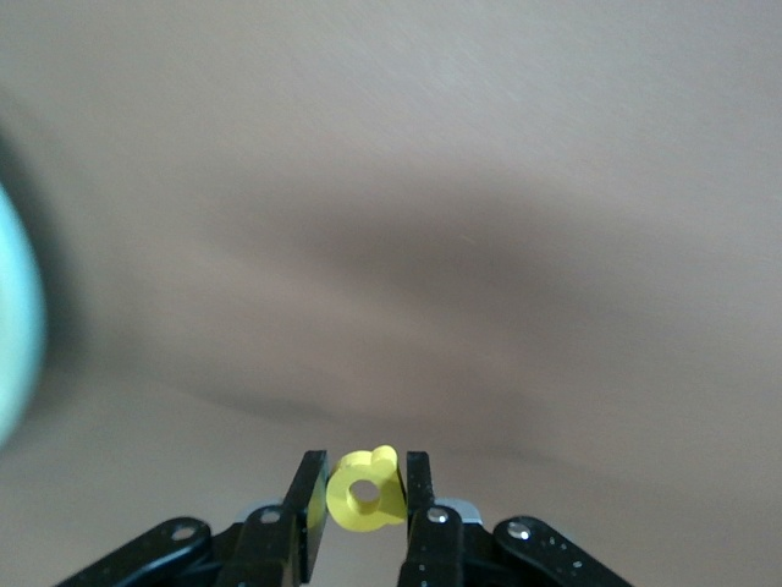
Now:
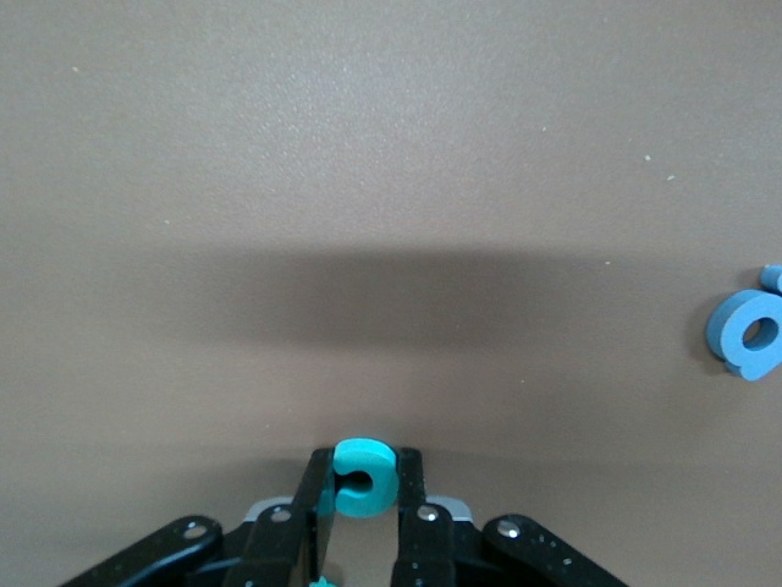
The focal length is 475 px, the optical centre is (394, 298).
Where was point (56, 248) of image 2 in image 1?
[394, 344]
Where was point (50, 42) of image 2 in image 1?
[456, 210]
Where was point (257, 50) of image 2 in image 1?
[606, 261]
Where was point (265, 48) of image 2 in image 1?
[613, 262]
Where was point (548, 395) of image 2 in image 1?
[703, 548]
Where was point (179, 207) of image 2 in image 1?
[496, 345]
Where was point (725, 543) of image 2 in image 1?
out of view
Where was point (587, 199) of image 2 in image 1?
out of view
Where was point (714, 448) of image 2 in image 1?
out of view
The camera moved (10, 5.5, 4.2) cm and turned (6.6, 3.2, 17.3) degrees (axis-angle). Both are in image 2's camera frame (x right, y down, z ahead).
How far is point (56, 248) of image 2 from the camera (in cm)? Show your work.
In image 1: (394, 344)
Lens distortion: small
Corrected for the turn = (394, 344) rotated by (-6.6, -3.2, -17.3) degrees = (390, 401)
Disparity in x = 390 - 56 = 334 px
Pixels from centre = 390 - 394 = -4 px
Depth = (focal length · move right - pixels from centre · move ahead) / disparity = (475 · 10 - (-4) · 4.2) / 334 = (4750 - (-16.8)) / 334 = 4766.8 / 334 = 14.3 cm
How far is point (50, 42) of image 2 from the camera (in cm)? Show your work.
In image 1: (456, 210)
Lens distortion: small
Corrected for the turn = (456, 210) rotated by (-6.6, -3.2, -17.3) degrees = (409, 255)
Disparity in x = 409 - 50 = 359 px
Pixels from centre = 409 - 394 = 15 px
Depth = (focal length · move right - pixels from centre · move ahead) / disparity = (475 · 10 - 15 · 4.2) / 359 = (4750 - 63) / 359 = 4687 / 359 = 13.1 cm
